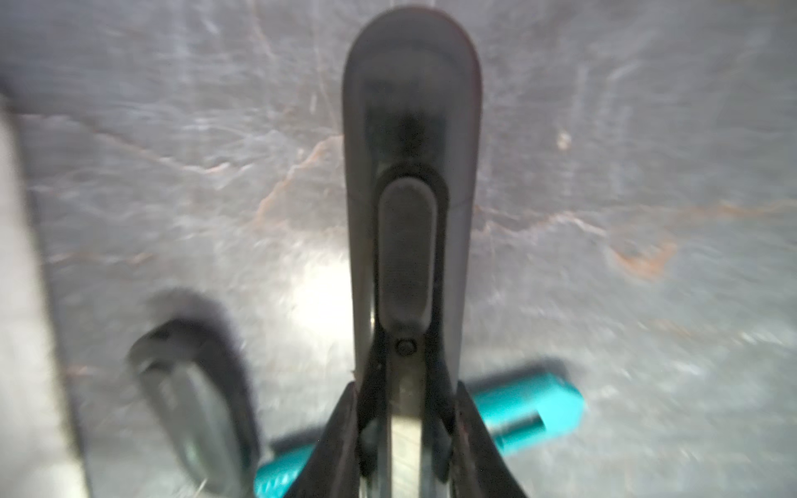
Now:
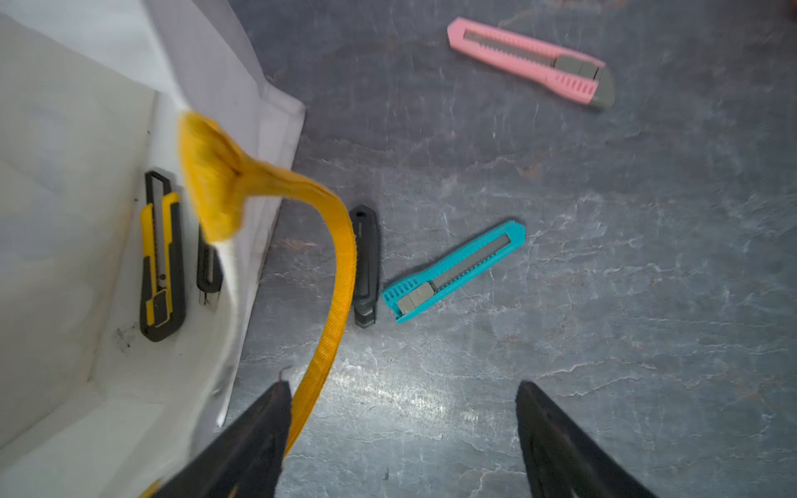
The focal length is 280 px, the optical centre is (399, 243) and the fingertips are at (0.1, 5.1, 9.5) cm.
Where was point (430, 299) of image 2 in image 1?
out of view
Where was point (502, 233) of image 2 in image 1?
[529, 412]
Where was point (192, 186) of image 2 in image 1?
out of view
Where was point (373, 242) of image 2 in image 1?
[210, 409]
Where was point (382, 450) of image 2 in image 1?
out of view
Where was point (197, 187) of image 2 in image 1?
out of view
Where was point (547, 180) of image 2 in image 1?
[681, 286]
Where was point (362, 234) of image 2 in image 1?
[179, 404]
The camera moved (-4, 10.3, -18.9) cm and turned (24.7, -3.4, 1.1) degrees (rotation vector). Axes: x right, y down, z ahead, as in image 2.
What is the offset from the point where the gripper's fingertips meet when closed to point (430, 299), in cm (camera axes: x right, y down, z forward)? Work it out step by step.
Same point in image 1: out of view, so can't triangulate
Estimated depth ≈ 25.9 cm
Right of the camera ≈ 2.9 cm
Down from the camera ≈ 4.9 cm
From the fingertips = (right, down, depth) - fingertips = (2.9, 4.9, 25.9) - (0.1, 5.1, 9.5) = (2.8, -0.2, 16.4) cm
Between the fingers? no
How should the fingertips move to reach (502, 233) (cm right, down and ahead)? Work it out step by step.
Same point in image 1: (529, 412)
Lens distortion: small
Corrected for the turn = (529, 412) rotated by (-24.7, 3.4, -1.1) degrees = (634, 666)
Disparity in y = 666 - 233 = 433 px
Pixels from centre = 666 - 243 = 423 px
Depth = (focal length * move down - pixels from centre * move ahead) / disparity = (280 * 10.3 - 423 * (-18.9)) / 433 = (2884 - (-7994.7)) / 433 = 10878.7 / 433 = 25.1 cm
Right of the camera = (x - centre x) * depth / focal length = (502 - 399) * 25.1 / 280 = 9.2 cm
Down from the camera = (y - centre y) * depth / focal length = (233 - 243) * 25.1 / 280 = -0.9 cm
From the fingertips = (right, down, depth) - fingertips = (9.2, -0.9, 25.1) - (0.1, 5.1, 9.5) = (9.1, -6.0, 15.6) cm
Between the fingers? no
